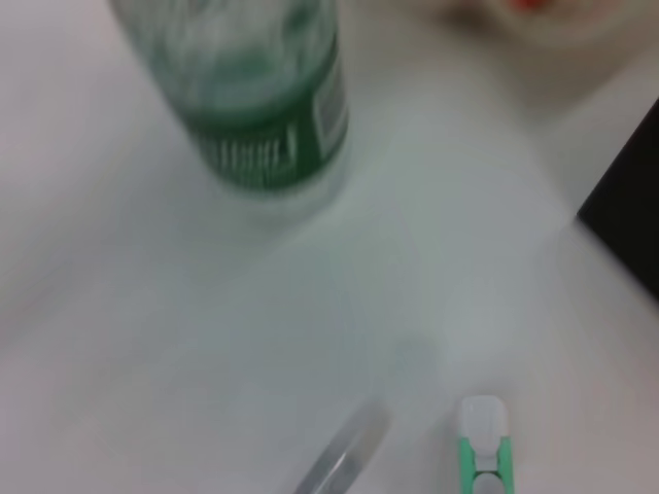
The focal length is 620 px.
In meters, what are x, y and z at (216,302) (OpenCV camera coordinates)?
(-0.049, 0.022, 0.254)

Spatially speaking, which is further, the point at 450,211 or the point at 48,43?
the point at 48,43

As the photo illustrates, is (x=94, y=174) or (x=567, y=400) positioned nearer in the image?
(x=567, y=400)

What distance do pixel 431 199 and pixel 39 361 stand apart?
0.17 meters

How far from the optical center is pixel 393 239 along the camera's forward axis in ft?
0.83

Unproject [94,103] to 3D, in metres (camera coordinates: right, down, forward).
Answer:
(-0.110, -0.066, 0.286)

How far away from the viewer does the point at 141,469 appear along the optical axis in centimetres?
23.7

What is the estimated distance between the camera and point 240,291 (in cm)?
25.4

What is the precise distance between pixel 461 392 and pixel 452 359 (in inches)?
0.49

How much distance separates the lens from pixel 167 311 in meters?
0.26

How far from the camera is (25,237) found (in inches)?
10.64

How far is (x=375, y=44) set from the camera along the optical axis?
281 mm

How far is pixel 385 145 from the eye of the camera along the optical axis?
0.875 ft

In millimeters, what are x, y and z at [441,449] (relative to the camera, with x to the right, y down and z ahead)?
(38, 73, 229)

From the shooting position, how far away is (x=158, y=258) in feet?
0.86

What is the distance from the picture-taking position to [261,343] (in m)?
0.25

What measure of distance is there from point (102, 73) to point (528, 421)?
237 mm

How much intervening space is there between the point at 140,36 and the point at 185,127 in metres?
0.04

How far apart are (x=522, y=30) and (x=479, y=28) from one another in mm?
48

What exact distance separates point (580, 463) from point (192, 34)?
190 millimetres

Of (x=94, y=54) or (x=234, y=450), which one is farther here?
(x=94, y=54)
